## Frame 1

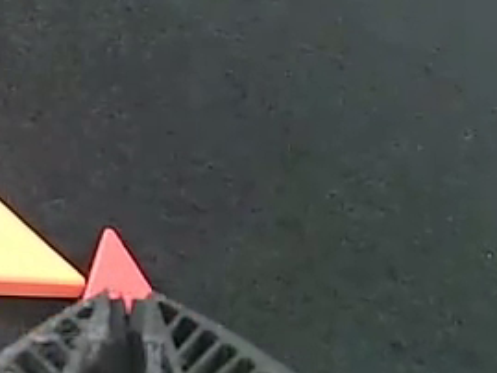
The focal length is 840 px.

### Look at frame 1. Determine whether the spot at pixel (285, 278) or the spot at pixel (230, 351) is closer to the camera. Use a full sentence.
Of the spot at pixel (230, 351) and the spot at pixel (285, 278), the one nearer the lens is the spot at pixel (230, 351).

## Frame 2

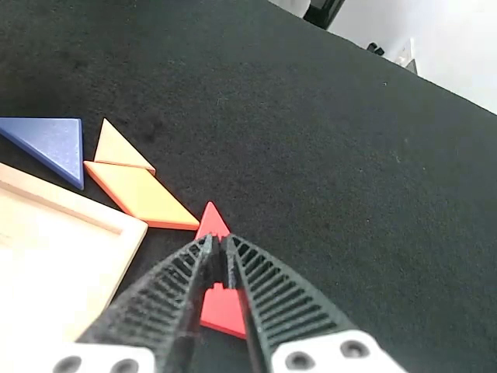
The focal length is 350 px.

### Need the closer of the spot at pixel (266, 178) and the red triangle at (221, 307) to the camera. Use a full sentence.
Between the spot at pixel (266, 178) and the red triangle at (221, 307), the one closer to the camera is the red triangle at (221, 307).

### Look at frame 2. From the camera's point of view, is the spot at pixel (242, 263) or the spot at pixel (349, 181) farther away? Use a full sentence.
Of the pair the spot at pixel (349, 181) and the spot at pixel (242, 263), the one farther out is the spot at pixel (349, 181).

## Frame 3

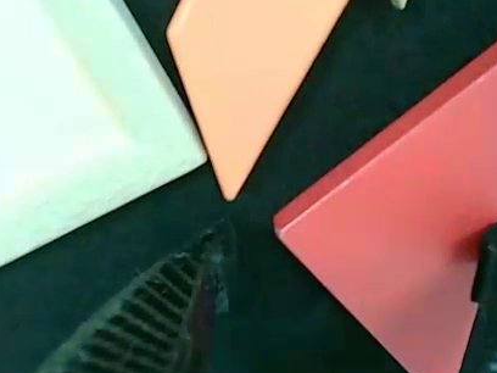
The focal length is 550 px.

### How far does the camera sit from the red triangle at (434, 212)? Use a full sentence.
From the viewpoint of this photo, the red triangle at (434, 212) is 123 millimetres away.

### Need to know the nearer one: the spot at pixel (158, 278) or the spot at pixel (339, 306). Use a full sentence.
Of the spot at pixel (339, 306) and the spot at pixel (158, 278), the one nearer the lens is the spot at pixel (158, 278).

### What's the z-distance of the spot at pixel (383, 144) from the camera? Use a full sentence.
Looking through the camera, the spot at pixel (383, 144) is about 115 millimetres away.

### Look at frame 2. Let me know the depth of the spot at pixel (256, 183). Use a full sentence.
The spot at pixel (256, 183) is at a depth of 237 millimetres.

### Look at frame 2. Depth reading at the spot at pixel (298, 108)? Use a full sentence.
From where the picture was taken, the spot at pixel (298, 108) is about 293 millimetres away.

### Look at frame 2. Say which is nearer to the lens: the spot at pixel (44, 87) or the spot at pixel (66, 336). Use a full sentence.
In the comparison between the spot at pixel (44, 87) and the spot at pixel (66, 336), the closer to the camera is the spot at pixel (66, 336).

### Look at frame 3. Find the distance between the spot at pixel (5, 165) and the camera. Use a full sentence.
The camera sees the spot at pixel (5, 165) at a depth of 115 millimetres.

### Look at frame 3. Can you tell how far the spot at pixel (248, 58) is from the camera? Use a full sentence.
The spot at pixel (248, 58) appears at a camera distance of 103 millimetres.

